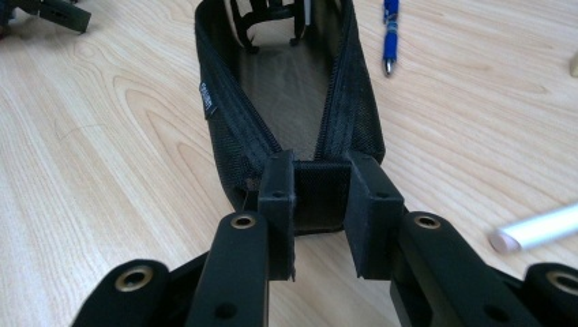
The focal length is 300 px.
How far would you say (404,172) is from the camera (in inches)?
7.16

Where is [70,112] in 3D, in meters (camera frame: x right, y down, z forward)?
(-0.177, -0.041, 0.239)

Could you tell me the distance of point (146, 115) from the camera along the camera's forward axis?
23.0 cm

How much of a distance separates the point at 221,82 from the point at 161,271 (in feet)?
0.343

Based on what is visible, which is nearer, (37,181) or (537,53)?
(37,181)

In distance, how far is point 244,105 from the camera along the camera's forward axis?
0.129 m

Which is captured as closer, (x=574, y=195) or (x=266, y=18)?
(x=574, y=195)

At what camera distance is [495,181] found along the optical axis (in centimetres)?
17.3

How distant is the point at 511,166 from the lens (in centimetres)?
17.9

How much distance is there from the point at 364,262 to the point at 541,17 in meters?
0.347

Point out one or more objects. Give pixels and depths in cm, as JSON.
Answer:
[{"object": "blue pen", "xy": [391, 30], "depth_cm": 26.7}, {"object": "white marker", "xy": [539, 226], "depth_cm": 14.3}]

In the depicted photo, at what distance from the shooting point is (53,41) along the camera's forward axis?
31.7 cm

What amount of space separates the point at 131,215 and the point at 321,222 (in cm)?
12.8

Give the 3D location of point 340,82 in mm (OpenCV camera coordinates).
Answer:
(23, -36, 132)

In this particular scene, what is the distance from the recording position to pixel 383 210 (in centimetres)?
7.4

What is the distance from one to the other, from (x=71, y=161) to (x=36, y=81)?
5.04 inches

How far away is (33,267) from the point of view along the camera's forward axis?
0.158 meters

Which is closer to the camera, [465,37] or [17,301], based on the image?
[17,301]
